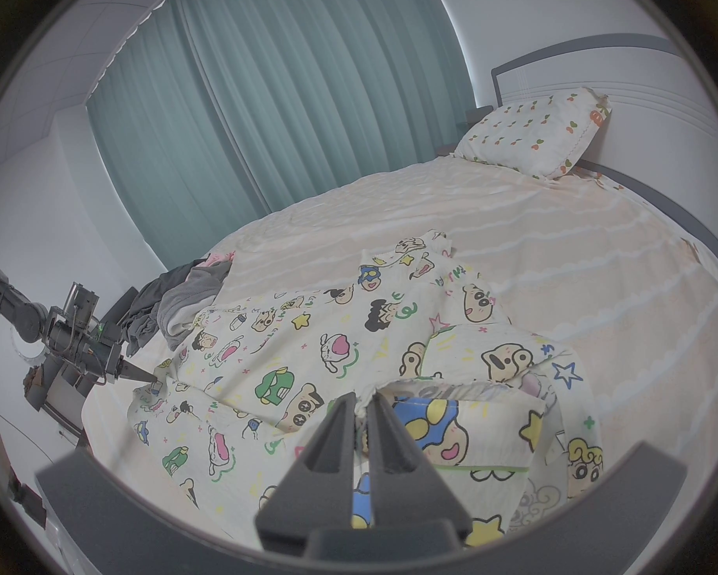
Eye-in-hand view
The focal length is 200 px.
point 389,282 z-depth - 264 millimeters
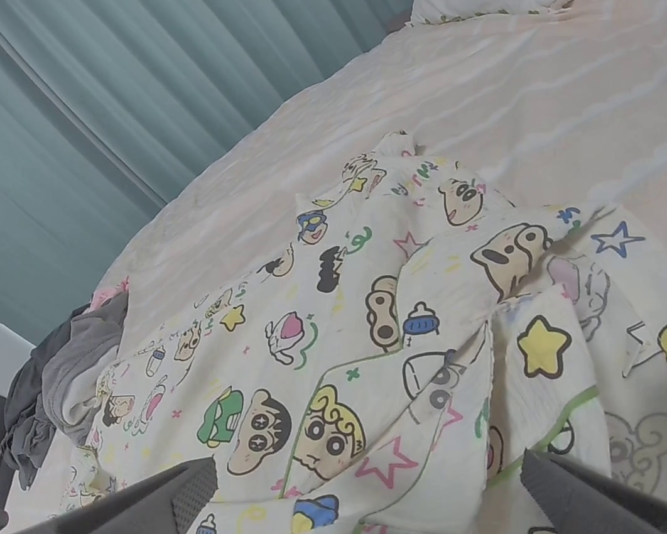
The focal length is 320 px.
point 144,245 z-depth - 1034 millimeters
